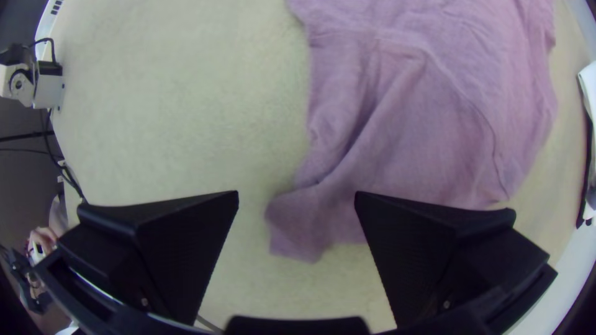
Q1. What distance separates the spot at pixel (297, 192) from the shirt at (404, 124)?
A1. Roughly 3.1 in.

Q2. please estimate depth for the shirt at (404, 124)
A2. Roughly 4.6 in.

Q3. Checking: how far is the spot at pixel (371, 21) from my camera right now?
A3. Roughly 4.4 in.

Q4. What depth does the camera see the spot at pixel (261, 98) at?
A4. Roughly 5.0 in.

